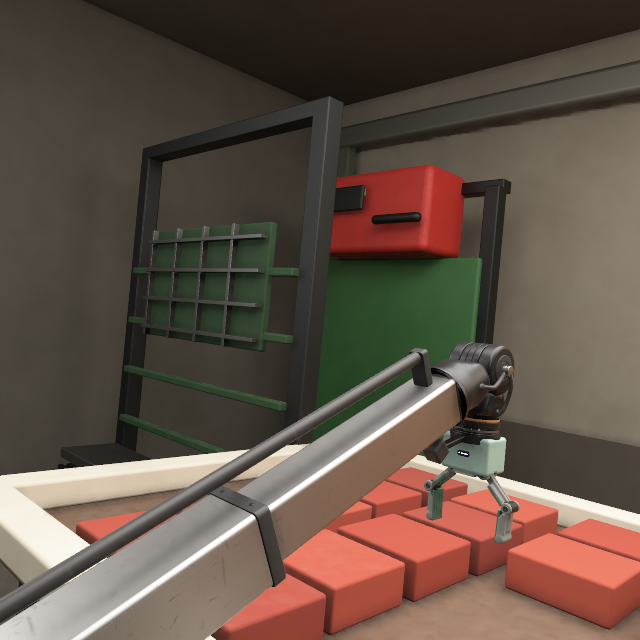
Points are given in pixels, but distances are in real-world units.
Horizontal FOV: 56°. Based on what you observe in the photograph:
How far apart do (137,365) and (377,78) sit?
9.652 feet

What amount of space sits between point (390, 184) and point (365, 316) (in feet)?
3.157

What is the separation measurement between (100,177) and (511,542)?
360.8 cm

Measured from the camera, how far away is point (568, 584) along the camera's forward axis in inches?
56.05

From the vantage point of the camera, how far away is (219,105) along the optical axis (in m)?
4.837

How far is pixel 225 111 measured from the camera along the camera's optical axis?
4880 mm

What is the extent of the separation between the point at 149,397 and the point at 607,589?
12.258ft

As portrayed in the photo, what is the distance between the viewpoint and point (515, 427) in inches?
161.18

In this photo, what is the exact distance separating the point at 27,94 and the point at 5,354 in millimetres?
1650

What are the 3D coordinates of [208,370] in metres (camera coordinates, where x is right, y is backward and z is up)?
(-0.906, -4.919, -0.411)

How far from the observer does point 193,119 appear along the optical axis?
184.18 inches

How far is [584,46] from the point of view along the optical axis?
3.988 meters

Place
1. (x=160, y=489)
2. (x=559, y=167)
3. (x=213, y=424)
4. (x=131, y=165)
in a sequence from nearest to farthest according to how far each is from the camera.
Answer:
(x=160, y=489), (x=559, y=167), (x=131, y=165), (x=213, y=424)

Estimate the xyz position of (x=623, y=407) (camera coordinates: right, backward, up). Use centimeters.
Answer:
(183.9, -366.7, -53.0)

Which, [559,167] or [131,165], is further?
[131,165]

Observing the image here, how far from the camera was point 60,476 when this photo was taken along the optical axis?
1841mm

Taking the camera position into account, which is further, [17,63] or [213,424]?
[213,424]

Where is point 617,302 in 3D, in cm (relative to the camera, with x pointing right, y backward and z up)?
(183.5, -373.2, 10.8)

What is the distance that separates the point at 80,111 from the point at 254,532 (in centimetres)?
417.4

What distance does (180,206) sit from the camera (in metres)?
4.645

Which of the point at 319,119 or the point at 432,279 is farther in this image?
the point at 432,279

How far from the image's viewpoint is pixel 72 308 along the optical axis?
4.110 metres

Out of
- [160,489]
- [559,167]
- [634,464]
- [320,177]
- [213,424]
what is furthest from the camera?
[213,424]
